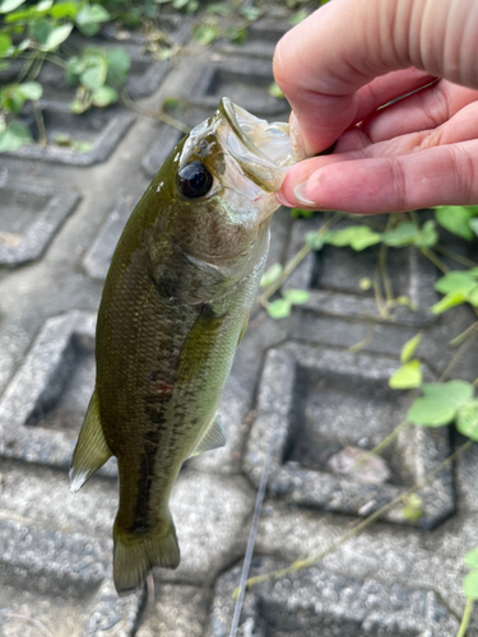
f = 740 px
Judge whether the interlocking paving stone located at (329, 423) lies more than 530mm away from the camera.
yes
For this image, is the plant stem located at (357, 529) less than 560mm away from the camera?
no
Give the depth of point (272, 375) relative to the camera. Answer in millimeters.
1198
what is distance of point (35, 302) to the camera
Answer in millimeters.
1360
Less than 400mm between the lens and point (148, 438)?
no
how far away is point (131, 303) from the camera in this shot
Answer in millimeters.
734
